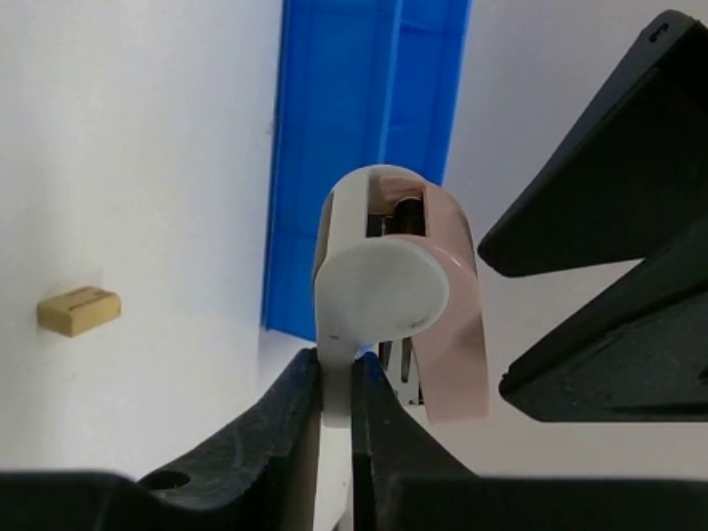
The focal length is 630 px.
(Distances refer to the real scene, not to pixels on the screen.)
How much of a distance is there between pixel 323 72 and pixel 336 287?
0.348 metres

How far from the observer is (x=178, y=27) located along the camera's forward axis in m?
0.347

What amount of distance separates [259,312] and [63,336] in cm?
20.5

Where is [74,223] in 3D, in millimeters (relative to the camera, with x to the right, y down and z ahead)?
(-136, -21, 307)

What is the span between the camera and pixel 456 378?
143mm

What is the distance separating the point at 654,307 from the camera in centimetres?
10.8

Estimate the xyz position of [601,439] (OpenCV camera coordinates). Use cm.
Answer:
(29.1, 20.4, 72.6)

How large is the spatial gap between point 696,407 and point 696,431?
2.170ft

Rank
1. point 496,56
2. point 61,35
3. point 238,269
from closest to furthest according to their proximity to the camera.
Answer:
1. point 61,35
2. point 238,269
3. point 496,56

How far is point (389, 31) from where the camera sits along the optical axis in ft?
1.354

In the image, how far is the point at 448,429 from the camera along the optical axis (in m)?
0.805

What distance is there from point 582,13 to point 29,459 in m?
0.629

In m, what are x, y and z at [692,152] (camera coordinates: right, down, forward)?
(0.087, -0.029, 0.160)

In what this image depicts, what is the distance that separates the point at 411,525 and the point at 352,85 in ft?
1.392

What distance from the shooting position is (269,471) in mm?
78

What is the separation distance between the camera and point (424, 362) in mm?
139

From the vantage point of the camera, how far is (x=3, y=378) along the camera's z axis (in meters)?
0.286

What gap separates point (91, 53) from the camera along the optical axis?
0.969 ft

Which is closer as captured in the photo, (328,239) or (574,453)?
(328,239)

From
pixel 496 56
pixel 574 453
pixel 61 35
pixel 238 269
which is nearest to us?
pixel 61 35

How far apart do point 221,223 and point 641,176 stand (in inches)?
12.25

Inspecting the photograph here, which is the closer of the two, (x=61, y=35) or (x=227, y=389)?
(x=61, y=35)
